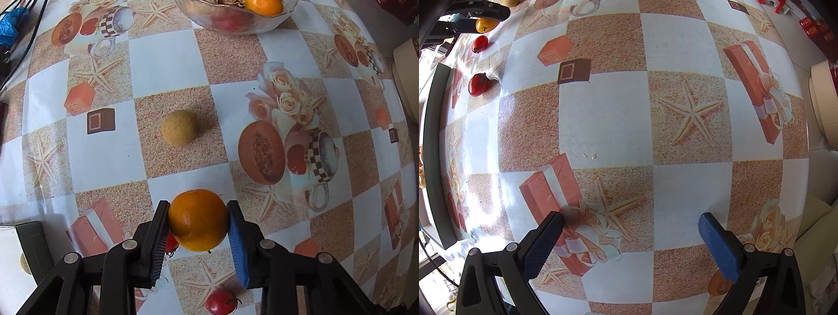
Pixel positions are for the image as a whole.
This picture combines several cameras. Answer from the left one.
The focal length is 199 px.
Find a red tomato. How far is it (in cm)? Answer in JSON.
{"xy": [220, 302], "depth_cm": 11.6}
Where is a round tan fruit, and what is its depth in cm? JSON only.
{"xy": [178, 127], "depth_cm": 12.6}
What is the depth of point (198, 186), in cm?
14.3
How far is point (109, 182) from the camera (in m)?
0.14
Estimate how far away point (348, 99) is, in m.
0.17
